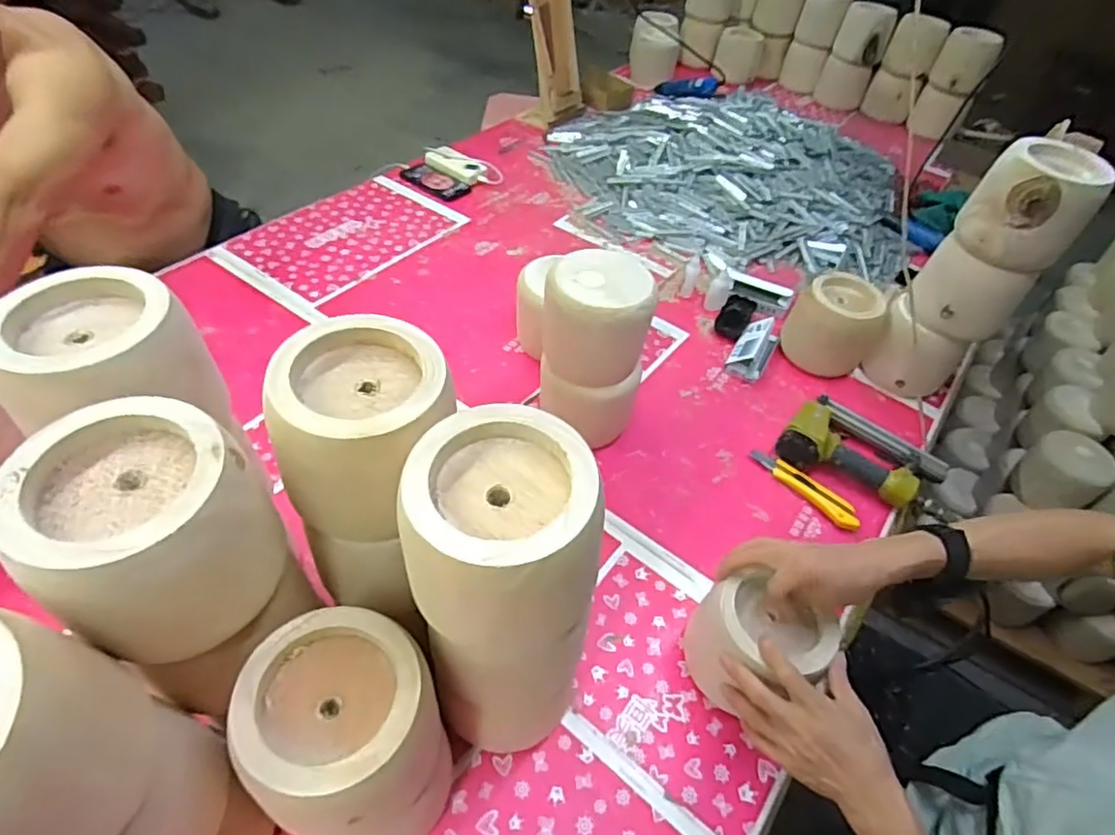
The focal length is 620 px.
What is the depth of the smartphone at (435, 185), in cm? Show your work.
Edge pixels: (403, 168), (462, 197)
Real size across the line of sight ≈ 14.4 cm
Size in the image = sqrt((462 - 403)^2 + (197 - 168)^2) = 66 px
Distance from the camera = focal length * real size / size in the image = 620 * 14.4 / 66 = 135.3 cm
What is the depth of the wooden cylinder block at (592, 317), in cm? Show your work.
Edge pixels: (599, 249), (599, 388)
Real size across the line of sight ≈ 17.9 cm
Size in the image = 388 - 249 = 139 px
Distance from the camera = focal length * real size / size in the image = 620 * 17.9 / 139 = 79.8 cm
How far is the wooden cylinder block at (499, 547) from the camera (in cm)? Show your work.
Edge pixels: (499, 404), (499, 659)
Real size across the line of sight ≈ 17.4 cm
Size in the image = 659 - 404 = 255 px
Distance from the camera = focal length * real size / size in the image = 620 * 17.4 / 255 = 42.3 cm
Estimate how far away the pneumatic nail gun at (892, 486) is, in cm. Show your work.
Edge pixels: (790, 420), (920, 492)
Real size across the line of sight ≈ 21.7 cm
Size in the image = sqrt((920 - 790)^2 + (492 - 420)^2) = 149 px
Distance from the camera = focal length * real size / size in the image = 620 * 21.7 / 149 = 90.3 cm
